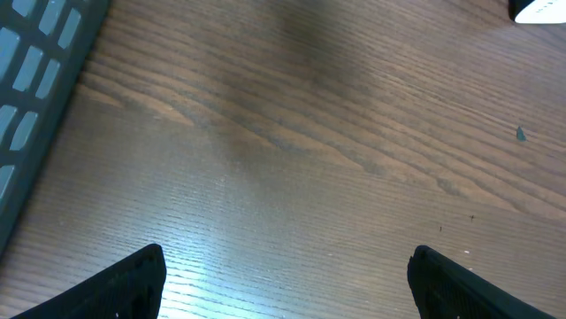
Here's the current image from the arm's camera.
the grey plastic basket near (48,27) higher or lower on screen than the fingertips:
Higher
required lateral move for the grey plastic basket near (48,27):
Left
